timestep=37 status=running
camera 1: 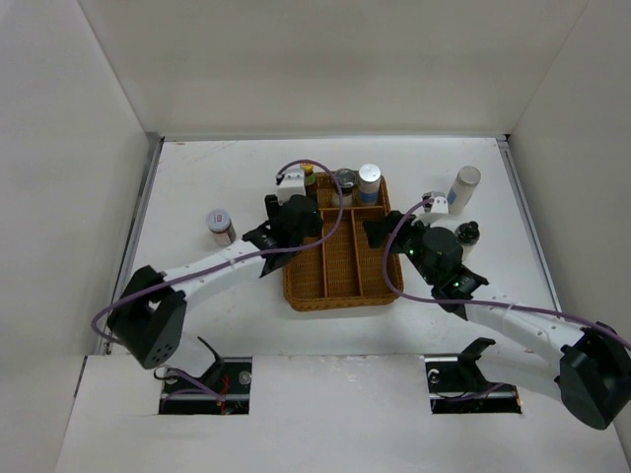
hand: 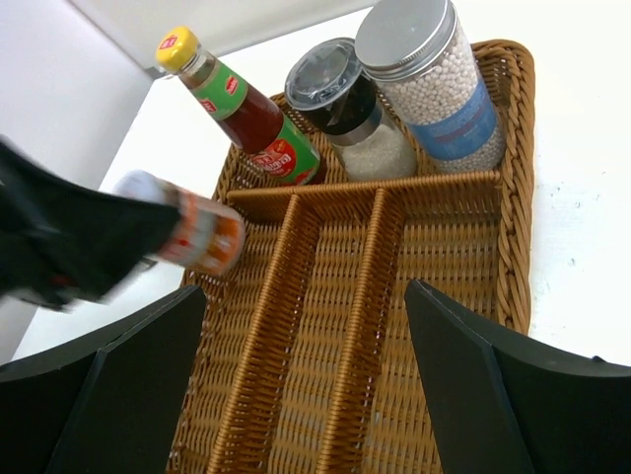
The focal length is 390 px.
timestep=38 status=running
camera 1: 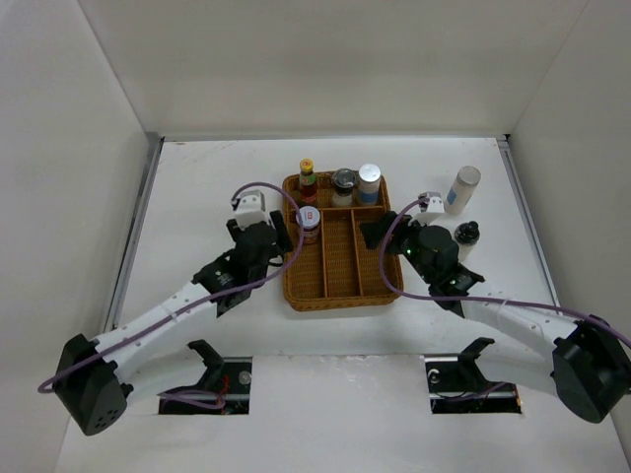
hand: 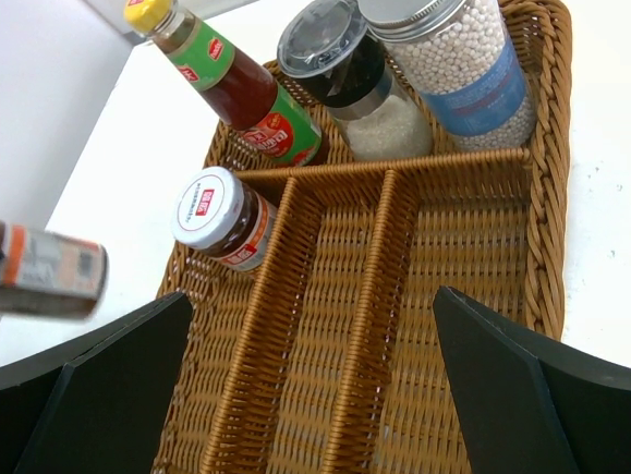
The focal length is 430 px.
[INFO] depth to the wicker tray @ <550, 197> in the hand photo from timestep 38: 21.9cm.
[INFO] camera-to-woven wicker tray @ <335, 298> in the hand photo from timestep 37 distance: 34.0cm.
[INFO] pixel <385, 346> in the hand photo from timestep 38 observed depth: 27.7cm.
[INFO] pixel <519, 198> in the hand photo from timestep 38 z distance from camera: 27.6cm.
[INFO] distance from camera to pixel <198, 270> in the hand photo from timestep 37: 33.6cm.
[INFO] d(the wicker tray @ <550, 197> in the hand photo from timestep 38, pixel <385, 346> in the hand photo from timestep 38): 13.3cm.
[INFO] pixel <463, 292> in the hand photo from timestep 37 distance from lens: 28.6cm.
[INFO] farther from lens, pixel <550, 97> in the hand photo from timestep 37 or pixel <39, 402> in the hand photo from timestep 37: Pixel <550, 97> in the hand photo from timestep 37.
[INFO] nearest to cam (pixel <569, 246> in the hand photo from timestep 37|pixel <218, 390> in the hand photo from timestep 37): Pixel <569, 246> in the hand photo from timestep 37.
